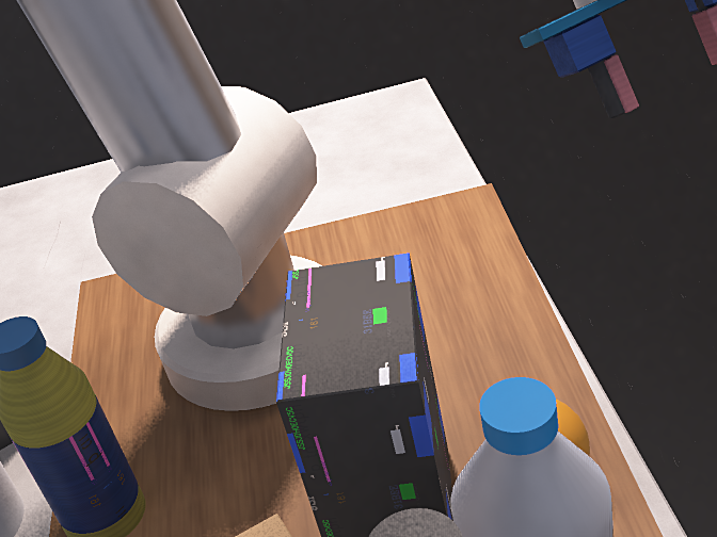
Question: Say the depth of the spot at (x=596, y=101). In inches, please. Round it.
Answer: 102 in.

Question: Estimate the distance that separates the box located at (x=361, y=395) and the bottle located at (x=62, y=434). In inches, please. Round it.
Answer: 8 in.

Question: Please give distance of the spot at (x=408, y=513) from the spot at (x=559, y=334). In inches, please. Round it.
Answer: 16 in.

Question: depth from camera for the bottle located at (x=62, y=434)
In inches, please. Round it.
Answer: 22 in.

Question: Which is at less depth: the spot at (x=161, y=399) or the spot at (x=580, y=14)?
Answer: The spot at (x=580, y=14).

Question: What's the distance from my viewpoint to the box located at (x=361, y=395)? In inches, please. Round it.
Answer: 18 in.

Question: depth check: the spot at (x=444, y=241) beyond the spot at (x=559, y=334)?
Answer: Yes.

